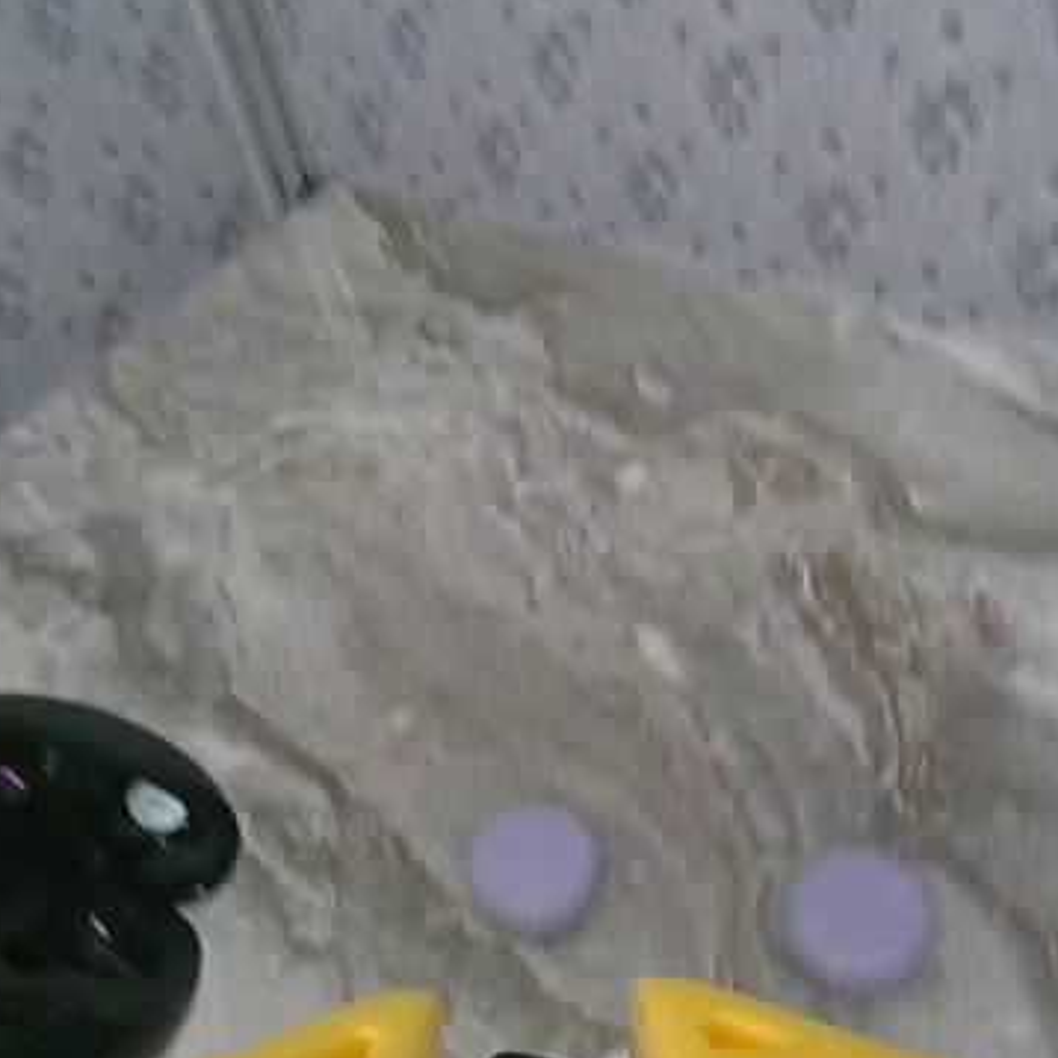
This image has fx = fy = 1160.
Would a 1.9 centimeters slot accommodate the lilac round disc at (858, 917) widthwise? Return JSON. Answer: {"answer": false}
